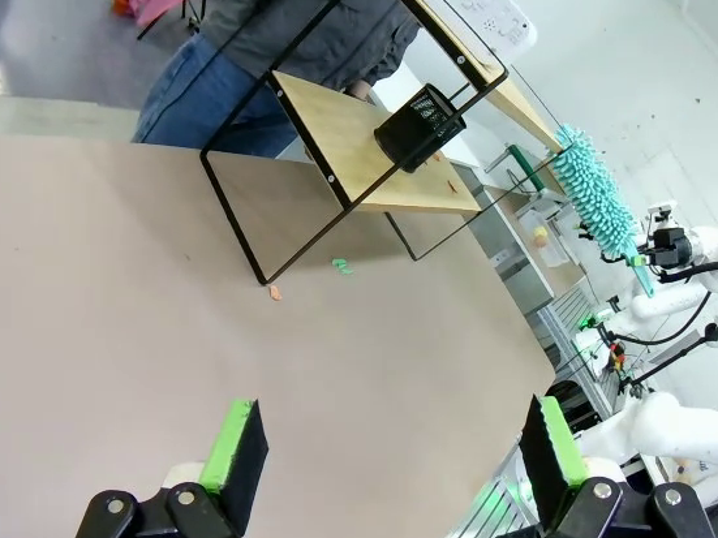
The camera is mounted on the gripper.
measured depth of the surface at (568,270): 2.50 m
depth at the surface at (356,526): 0.45 m
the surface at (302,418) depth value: 0.50 m
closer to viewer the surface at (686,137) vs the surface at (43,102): the surface at (43,102)
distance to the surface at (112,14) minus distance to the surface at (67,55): 0.41 m
